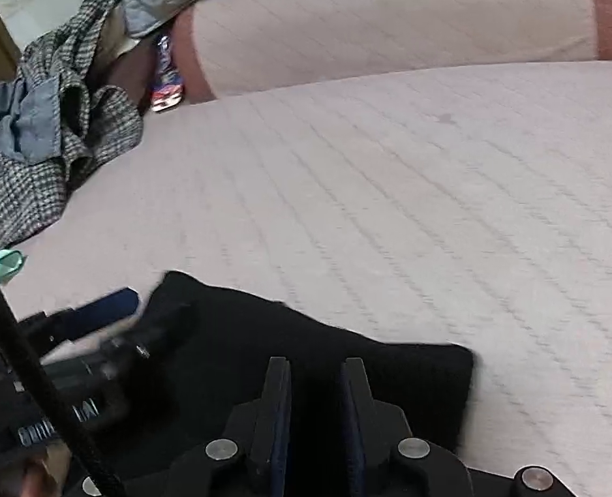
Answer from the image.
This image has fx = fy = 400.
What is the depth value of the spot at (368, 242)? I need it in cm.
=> About 28.6 centimetres from the camera.
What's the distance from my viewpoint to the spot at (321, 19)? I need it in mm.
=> Roughly 513 millimetres from the viewpoint.
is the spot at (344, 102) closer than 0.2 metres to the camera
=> Nope.
